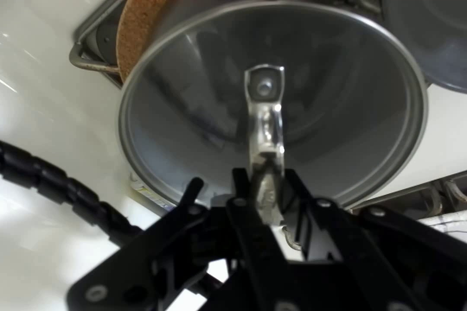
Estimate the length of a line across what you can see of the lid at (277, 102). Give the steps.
Actual size: about 15.1 cm
Endpoints: (121, 102), (426, 103)
Size in pixels = sqrt((426 - 121)^2 + (103 - 102)^2) = 305 px
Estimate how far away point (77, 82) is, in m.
0.310
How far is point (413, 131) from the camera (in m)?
0.167
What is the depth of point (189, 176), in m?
0.223
